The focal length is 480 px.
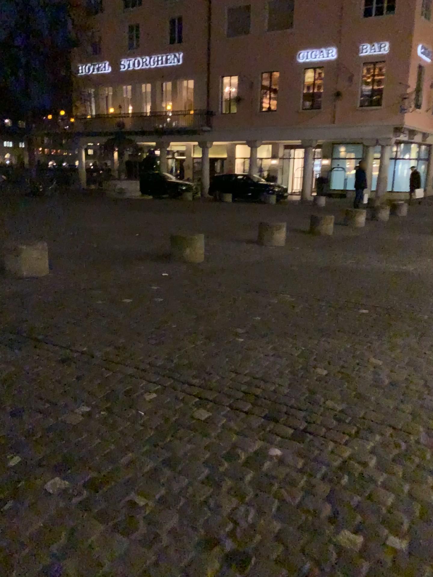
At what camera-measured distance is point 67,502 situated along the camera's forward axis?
1.86m

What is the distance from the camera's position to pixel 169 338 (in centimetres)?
370

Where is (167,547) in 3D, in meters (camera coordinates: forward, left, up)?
(1.64, 0.17, -0.91)

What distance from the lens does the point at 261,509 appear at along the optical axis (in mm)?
1834

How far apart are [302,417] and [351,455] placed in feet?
1.26

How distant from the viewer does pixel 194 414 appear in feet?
8.30

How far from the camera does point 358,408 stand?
2.64 m

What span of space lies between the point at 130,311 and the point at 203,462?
247cm

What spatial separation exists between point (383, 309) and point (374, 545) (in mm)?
3152

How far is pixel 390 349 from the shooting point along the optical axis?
11.5 ft

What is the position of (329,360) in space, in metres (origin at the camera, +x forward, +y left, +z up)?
(3.30, -0.78, -0.54)

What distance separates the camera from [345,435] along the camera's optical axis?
2359 millimetres

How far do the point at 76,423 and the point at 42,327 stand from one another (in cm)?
174

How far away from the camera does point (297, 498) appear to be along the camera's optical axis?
1896mm

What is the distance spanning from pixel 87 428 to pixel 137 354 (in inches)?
39.9

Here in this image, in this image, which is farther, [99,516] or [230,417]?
[230,417]

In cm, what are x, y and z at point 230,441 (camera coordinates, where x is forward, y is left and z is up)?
(228, -7, -76)

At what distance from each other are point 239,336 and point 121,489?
198 cm

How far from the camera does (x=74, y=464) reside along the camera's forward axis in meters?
2.10
